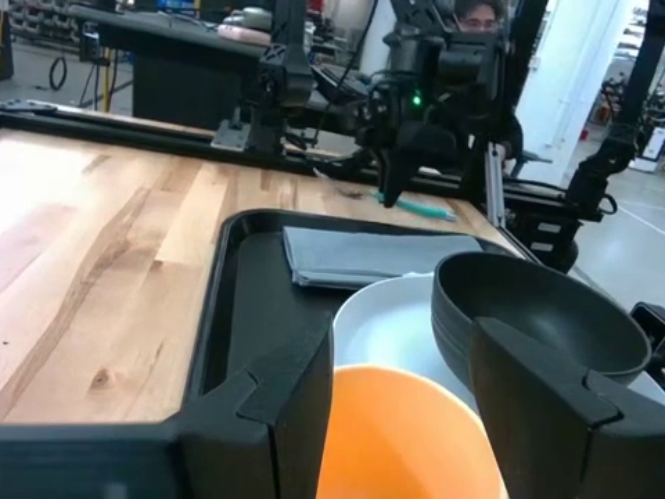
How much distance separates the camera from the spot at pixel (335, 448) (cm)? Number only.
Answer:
22.2
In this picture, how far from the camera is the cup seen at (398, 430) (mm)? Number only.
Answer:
215
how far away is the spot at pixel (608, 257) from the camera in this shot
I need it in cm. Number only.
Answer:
300.5
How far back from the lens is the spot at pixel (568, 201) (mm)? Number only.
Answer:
843
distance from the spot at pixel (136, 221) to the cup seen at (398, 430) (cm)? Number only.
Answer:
39.1
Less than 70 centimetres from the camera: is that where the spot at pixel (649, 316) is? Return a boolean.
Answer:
true
